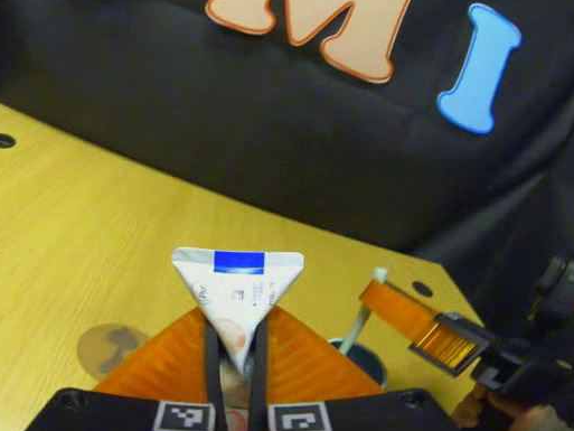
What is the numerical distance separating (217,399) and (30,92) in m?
0.806

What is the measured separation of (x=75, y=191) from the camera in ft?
1.854

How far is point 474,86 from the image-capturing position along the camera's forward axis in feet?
2.034

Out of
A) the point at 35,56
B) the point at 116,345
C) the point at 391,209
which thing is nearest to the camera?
the point at 116,345

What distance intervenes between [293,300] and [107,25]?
0.667 m

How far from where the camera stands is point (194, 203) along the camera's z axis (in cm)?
71.1

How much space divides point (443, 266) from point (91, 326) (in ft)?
2.648

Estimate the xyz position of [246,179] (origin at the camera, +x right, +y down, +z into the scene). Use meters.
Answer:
(-0.084, -0.084, 0.741)

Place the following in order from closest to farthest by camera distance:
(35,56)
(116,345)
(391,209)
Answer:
(116,345) < (35,56) < (391,209)

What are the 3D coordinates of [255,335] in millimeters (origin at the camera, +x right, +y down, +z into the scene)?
(-9, 45, 113)

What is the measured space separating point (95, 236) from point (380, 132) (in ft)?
1.884

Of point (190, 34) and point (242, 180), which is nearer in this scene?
point (190, 34)

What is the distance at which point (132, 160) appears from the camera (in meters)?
0.715

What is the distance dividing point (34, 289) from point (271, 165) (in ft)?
1.682

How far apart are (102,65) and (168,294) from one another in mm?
500

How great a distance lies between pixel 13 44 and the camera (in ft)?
1.654

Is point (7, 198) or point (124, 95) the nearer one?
point (7, 198)

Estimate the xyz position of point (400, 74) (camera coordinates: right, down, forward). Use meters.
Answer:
(0.227, -0.298, 0.620)

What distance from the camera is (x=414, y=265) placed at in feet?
2.818

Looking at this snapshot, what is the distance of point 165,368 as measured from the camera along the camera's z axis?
0.289ft

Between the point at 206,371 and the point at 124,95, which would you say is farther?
the point at 124,95

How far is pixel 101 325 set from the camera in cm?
39.4

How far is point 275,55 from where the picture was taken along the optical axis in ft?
1.920
